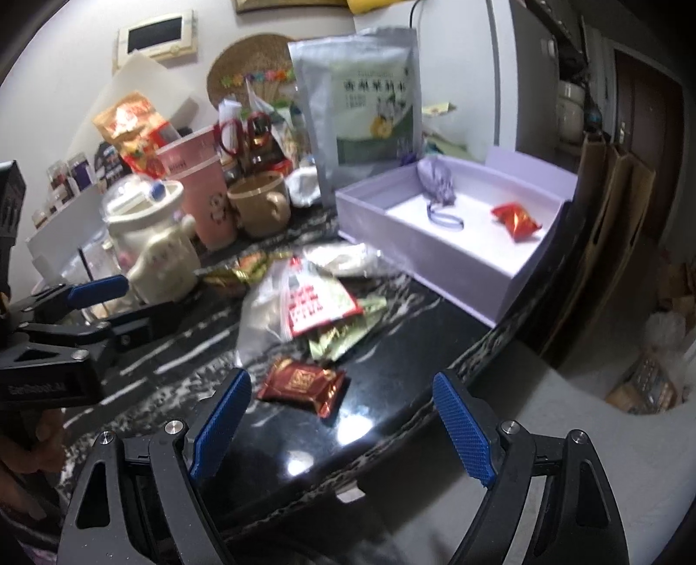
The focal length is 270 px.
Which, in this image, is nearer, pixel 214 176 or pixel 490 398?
pixel 214 176

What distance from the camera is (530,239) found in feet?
0.934

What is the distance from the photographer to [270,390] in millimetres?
190

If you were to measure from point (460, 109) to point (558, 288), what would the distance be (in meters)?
0.510

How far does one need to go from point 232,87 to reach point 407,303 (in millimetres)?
591

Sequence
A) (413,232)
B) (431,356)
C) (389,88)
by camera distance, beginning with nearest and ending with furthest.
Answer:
(431,356) < (413,232) < (389,88)

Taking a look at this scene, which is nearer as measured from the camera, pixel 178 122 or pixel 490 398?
pixel 490 398

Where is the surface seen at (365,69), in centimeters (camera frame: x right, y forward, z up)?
(3.2, 26.9, 31.3)

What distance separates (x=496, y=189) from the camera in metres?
0.328

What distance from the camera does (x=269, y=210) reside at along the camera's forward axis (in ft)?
1.100

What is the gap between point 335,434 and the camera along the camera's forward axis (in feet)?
0.551

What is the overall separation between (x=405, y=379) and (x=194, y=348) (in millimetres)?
203

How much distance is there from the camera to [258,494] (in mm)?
139

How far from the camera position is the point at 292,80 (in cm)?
48.0

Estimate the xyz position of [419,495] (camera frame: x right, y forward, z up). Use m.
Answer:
(0.116, 0.313, -0.303)

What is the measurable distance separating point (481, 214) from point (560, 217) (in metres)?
0.124

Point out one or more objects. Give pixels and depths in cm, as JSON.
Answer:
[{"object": "red packet", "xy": [516, 221], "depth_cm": 28.0}, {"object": "lilac pouch", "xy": [437, 184], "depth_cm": 34.9}, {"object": "black marble table", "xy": [392, 370], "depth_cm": 19.9}, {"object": "lavender box", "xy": [418, 256], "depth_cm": 24.6}, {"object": "dark red candy", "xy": [305, 385], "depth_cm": 18.6}]

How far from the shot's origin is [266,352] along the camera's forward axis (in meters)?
0.226
